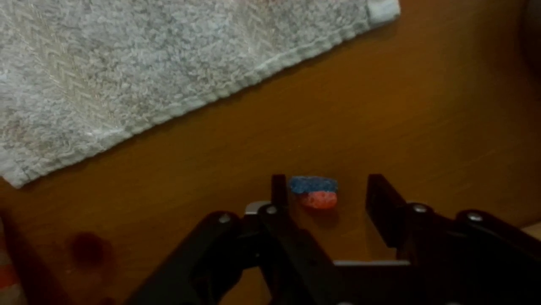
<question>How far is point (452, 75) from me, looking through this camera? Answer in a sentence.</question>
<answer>I'd estimate 163 mm.</answer>
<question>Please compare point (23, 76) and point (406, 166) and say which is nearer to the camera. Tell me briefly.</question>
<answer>Closer: point (23, 76)</answer>
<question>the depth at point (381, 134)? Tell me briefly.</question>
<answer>Around 172 mm.</answer>
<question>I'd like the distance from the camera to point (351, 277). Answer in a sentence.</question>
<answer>The camera is 88 mm from point (351, 277).</answer>
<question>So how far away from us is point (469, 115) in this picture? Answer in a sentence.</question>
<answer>That's 171 mm.</answer>
